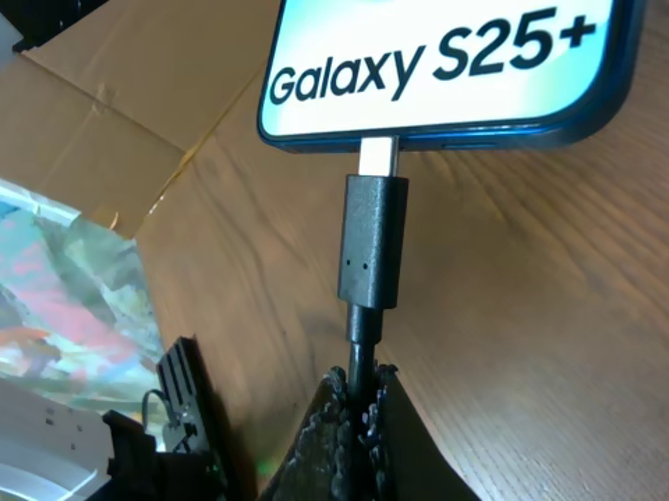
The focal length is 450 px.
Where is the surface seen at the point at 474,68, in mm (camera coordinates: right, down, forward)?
(24, -31, 77)

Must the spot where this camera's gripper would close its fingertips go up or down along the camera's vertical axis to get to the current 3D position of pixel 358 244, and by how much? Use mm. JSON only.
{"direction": "up", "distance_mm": 36}

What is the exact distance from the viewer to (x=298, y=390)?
0.48 meters

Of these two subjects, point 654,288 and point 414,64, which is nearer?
point 414,64

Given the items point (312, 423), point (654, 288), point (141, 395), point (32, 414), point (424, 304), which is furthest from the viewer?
point (141, 395)

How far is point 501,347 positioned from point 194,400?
36.8 centimetres

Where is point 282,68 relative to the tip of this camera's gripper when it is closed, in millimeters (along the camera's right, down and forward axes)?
(-14, -77, 11)

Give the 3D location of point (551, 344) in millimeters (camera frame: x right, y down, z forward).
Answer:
(165, 72, 340)

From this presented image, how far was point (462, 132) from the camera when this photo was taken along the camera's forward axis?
0.08 metres

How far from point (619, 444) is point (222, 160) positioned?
680 mm

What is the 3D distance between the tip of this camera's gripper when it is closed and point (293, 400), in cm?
41.0

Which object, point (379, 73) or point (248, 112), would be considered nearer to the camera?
point (379, 73)

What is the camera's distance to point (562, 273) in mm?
353

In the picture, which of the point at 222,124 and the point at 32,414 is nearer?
the point at 32,414

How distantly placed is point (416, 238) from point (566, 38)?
391 millimetres

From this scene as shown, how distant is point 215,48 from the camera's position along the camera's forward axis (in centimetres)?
76.2

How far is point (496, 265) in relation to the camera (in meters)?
0.39

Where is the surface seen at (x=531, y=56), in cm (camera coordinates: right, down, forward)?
(3.2, -3.2, 7.2)

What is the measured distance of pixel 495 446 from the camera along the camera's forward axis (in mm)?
338

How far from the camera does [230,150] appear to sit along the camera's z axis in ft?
2.54

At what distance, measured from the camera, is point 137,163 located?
0.82m

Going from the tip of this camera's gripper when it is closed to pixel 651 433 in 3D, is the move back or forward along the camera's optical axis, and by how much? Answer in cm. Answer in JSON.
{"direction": "forward", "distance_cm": 18.7}

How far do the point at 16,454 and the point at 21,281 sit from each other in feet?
2.25

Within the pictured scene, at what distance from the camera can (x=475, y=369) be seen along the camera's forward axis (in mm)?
369

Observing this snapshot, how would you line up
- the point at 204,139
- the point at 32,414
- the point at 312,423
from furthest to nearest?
1. the point at 204,139
2. the point at 32,414
3. the point at 312,423

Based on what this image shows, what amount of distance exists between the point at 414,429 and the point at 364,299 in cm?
2.8

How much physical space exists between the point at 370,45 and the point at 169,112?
0.79m
